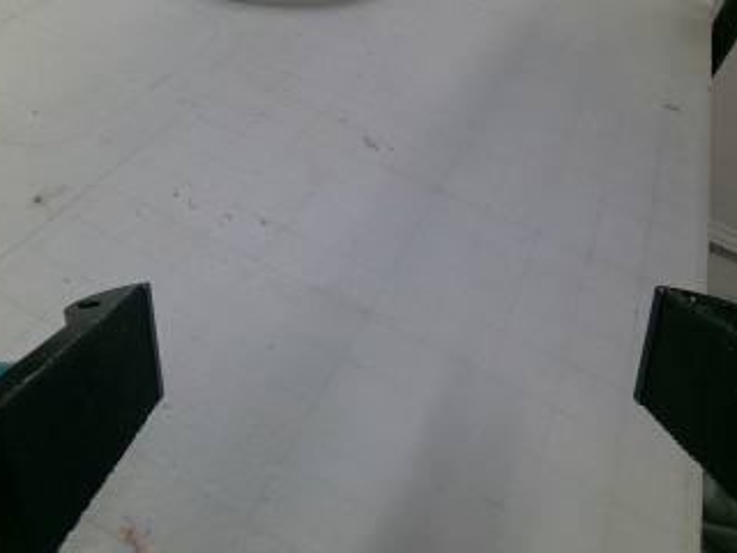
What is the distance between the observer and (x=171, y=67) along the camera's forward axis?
0.257 meters

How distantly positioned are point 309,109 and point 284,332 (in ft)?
0.431

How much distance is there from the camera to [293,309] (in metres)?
0.182

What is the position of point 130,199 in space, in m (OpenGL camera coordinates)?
(-0.098, 0.032, -0.200)

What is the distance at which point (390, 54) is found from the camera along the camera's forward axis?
0.980ft

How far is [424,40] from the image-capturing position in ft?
1.033

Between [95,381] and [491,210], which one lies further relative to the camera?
[491,210]

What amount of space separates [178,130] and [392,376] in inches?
5.99

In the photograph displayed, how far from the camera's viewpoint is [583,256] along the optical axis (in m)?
0.222

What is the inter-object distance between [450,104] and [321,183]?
0.099 metres

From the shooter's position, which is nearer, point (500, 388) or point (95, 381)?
point (95, 381)

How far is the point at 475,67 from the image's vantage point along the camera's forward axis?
304 mm

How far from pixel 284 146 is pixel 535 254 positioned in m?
0.124

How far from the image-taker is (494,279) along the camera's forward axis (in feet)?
0.674

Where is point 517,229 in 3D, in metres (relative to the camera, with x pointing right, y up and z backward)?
(0.066, 0.021, -0.225)

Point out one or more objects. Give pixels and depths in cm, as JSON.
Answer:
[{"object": "white mat", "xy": [355, 286], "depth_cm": 19.2}]

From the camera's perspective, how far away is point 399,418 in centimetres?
16.3

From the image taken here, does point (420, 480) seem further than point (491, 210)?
No
